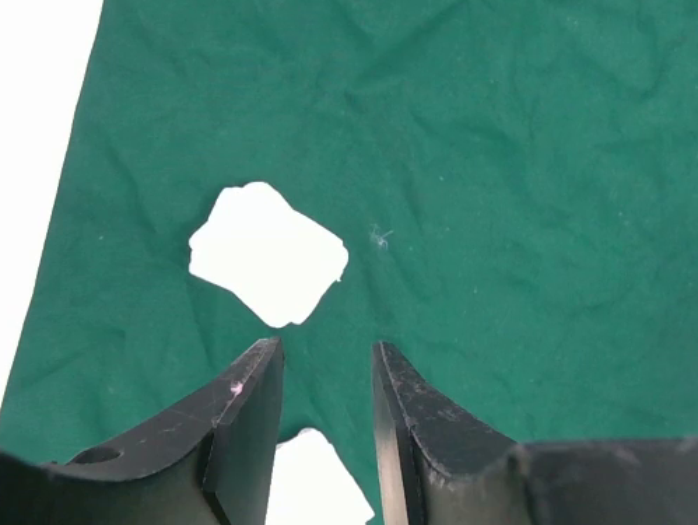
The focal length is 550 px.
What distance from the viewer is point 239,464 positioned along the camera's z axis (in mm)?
86

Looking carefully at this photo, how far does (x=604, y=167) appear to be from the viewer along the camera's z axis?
12.59 inches

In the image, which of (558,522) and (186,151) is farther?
(186,151)

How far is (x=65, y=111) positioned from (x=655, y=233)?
1.089 feet

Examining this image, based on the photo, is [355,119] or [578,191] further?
[578,191]

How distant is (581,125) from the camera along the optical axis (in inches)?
12.26

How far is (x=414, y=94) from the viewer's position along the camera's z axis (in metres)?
0.28

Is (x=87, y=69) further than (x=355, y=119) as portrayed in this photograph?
No

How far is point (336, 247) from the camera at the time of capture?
0.28m

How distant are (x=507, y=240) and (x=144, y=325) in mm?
200

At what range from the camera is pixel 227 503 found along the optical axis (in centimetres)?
7.7

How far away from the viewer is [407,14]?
0.910 feet

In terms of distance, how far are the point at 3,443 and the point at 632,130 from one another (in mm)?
378

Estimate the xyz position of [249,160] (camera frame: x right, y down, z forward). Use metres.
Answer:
(-0.048, -0.050, 0.269)

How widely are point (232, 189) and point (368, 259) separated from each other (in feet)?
0.26

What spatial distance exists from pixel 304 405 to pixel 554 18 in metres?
0.25

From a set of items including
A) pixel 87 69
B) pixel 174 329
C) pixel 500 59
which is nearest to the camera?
pixel 87 69

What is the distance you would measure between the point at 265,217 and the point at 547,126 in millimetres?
164

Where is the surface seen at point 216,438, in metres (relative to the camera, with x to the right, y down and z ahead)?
(-0.020, 0.026, 0.081)

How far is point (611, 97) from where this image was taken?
12.34 inches

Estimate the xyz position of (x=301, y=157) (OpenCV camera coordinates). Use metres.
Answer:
(-0.024, -0.052, 0.276)

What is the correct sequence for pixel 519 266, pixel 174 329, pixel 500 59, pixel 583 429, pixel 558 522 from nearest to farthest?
pixel 558 522
pixel 174 329
pixel 500 59
pixel 519 266
pixel 583 429

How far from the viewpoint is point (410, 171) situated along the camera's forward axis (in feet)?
0.95
